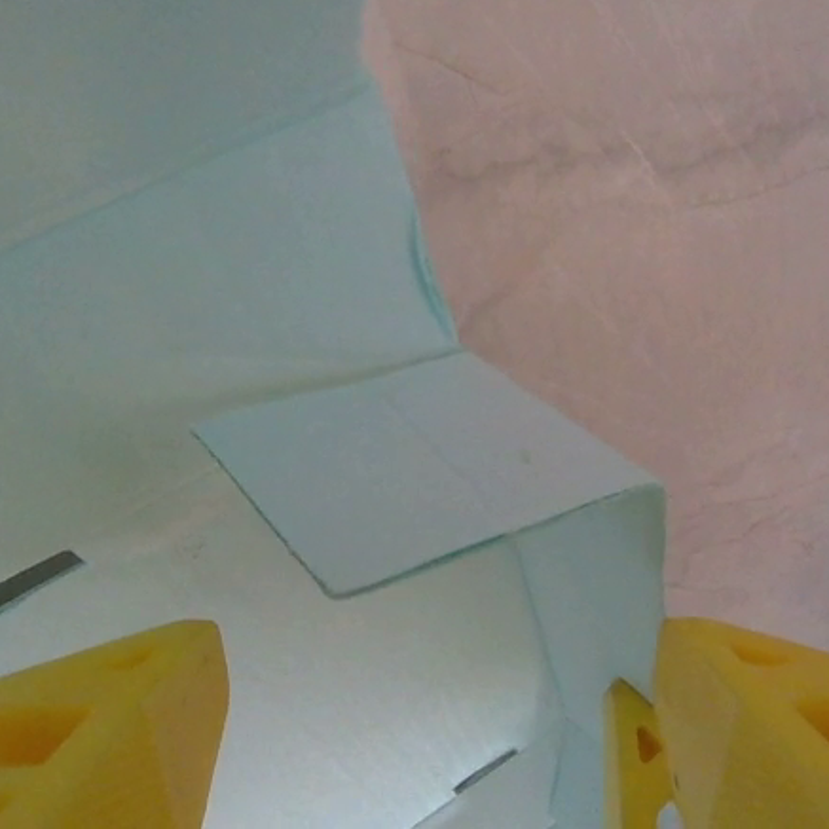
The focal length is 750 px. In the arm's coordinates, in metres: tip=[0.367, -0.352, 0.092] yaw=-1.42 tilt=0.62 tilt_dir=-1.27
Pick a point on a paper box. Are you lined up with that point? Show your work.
Paper box: pixel (147, 336)
Spot straight below the gripper: (233, 454)
Gap right in the image ≈ -0.013 m
Gap up in the image ≈ 0.027 m
Image right, in the arm's axes = (cos(yaw), sin(yaw)) = (cos(-1.42), sin(-1.42)) = (0.150, -0.989)
Image up, in the arm's axes = (-sin(yaw), cos(yaw)) = (0.989, 0.150)
Move = gap right · image right + gap up · image up = -0.013 · (0.150, -0.989) + 0.027 · (0.989, 0.150) = (0.025, 0.017) m
Goal = tip + move = (0.367, -0.352) + (0.025, 0.017) = (0.392, -0.335) m
Distance to move = √(0.025² + 0.017²) = 0.030 m
Lined up (within 0.02 m)? 0.030 ≥ 0.02, so no
